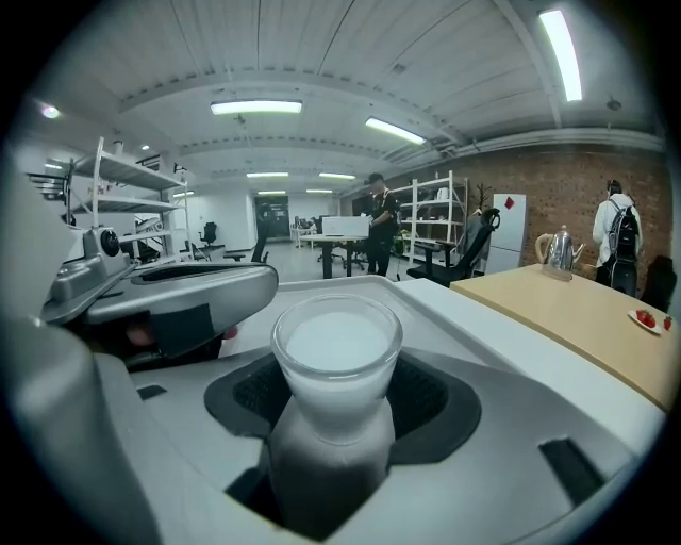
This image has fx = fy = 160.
- The cup near (336,357) and the point at (294,124): how much farther off is the second one in feet? Round it. Spell it out.
- Seven feet
- Which has the larger depth value, the point at (385,238) or the point at (214,208)?
- The point at (214,208)
- Of the point at (335,158) and the point at (433,172), which one is farther from the camera?
- The point at (335,158)
- Is it the point at (380,386) or the point at (417,342) that's farther from the camera?
- The point at (417,342)
- What is the direct line distance between the point at (385,238) and the cup near (336,357) in feet? Round it. Spell it out.
- Seven feet
- What is the direct line distance between the point at (380,386) and the point at (335,158) in feet? Round it. Spell it out.
- Sixteen feet
